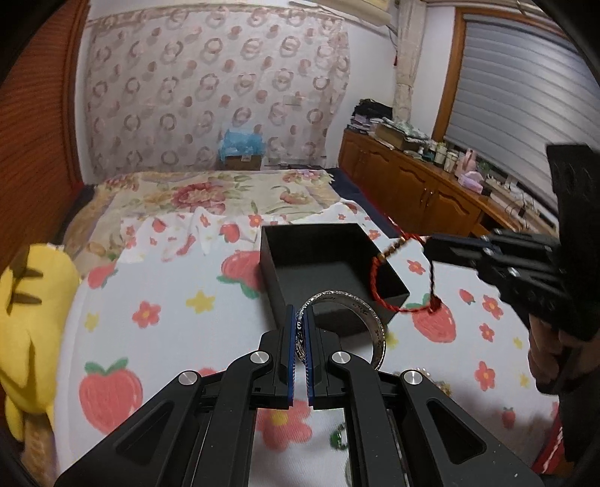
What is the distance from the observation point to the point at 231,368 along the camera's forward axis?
73mm

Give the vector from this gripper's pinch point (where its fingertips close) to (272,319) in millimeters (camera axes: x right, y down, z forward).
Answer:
(-29, 33, 105)

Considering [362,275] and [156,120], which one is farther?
[156,120]

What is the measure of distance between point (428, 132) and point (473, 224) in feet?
3.447

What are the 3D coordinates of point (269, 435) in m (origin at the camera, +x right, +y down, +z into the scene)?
(-0.025, 0.146, 0.143)

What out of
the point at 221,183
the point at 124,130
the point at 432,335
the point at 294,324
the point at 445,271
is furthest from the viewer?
the point at 124,130

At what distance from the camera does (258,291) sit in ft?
0.857

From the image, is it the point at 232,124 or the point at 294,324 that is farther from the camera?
the point at 232,124

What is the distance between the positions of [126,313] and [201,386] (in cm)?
21.0

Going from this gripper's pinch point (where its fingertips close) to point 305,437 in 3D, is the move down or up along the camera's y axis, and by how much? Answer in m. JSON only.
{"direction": "down", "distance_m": 0.115}

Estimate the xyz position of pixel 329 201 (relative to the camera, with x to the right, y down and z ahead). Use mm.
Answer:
(149, -269, 1136)

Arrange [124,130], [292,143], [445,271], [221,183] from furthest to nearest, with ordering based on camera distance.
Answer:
[292,143], [124,130], [221,183], [445,271]

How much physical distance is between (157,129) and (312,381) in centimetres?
206.7

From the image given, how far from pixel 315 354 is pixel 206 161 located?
2072 millimetres

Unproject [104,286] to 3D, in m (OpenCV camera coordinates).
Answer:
(-0.251, 0.040, 0.215)

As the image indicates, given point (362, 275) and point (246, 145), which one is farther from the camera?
point (246, 145)

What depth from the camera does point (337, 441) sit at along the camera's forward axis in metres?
0.145

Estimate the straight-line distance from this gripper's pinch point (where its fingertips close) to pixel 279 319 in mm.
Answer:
87

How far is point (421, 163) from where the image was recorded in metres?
1.373

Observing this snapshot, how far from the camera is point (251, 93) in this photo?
60.56 inches

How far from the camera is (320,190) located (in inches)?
48.05

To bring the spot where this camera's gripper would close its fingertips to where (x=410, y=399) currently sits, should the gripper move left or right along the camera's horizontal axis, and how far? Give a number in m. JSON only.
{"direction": "right", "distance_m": 0.035}

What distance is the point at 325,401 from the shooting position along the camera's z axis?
2.63 inches

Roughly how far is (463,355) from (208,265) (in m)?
0.350

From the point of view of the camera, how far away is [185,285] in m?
0.248

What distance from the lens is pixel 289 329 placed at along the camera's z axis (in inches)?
3.85

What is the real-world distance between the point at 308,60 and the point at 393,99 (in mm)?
956
